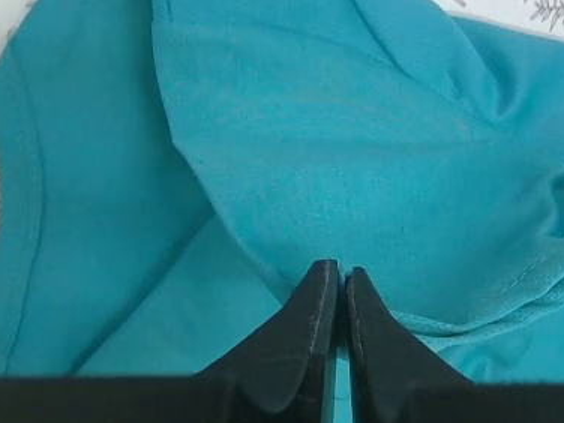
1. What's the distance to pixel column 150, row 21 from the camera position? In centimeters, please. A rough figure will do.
20 centimeters, roughly.
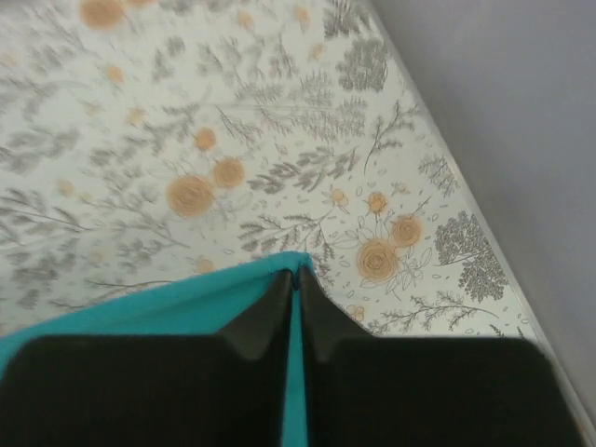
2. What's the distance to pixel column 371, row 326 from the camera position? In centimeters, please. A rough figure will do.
33 centimeters, roughly.
